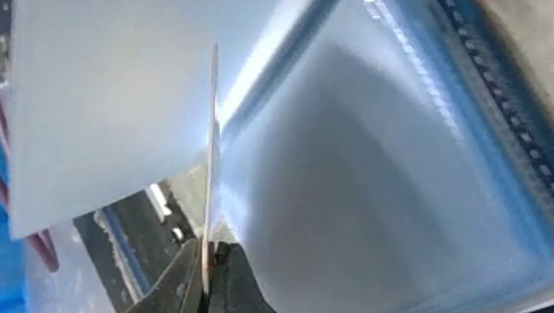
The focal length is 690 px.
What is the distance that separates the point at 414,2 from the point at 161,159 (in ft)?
0.256

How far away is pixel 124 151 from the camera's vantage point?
0.163m

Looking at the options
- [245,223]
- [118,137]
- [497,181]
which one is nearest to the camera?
[497,181]

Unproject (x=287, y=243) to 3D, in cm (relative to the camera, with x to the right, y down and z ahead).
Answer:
(0.2, 2.2, 17.6)

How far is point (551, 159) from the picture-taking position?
4.45 inches

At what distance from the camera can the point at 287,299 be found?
0.182m

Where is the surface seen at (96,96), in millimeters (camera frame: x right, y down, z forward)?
(-38, -13, 142)

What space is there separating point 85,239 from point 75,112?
24.4cm

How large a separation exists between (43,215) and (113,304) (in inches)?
7.92

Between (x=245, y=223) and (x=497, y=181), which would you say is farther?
(x=245, y=223)

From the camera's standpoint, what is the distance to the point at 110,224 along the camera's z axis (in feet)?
1.072

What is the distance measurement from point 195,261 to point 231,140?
57 mm

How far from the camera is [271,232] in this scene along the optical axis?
7.07 inches

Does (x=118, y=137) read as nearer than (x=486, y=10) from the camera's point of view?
No

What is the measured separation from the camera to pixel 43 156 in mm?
147

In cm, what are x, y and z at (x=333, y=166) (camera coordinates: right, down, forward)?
(1.2, 0.2, 14.9)

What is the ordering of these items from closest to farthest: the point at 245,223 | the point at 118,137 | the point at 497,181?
the point at 497,181 → the point at 118,137 → the point at 245,223

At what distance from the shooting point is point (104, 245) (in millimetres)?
338

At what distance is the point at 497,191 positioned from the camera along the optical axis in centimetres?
11.6

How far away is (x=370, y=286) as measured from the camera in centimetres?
15.1

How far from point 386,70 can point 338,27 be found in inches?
0.53

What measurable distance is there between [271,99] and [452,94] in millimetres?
51

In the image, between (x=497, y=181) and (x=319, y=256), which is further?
(x=319, y=256)
